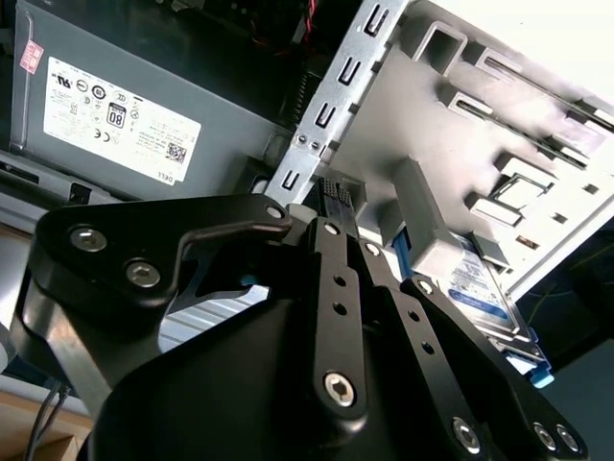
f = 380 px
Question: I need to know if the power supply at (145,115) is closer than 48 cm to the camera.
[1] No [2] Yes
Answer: [2] Yes

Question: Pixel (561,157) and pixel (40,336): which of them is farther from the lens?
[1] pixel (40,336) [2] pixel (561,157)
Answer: [2] pixel (561,157)

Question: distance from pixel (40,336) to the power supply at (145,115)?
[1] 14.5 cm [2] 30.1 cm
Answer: [1] 14.5 cm

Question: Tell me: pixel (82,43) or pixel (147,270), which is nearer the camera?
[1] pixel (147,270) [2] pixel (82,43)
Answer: [1] pixel (147,270)

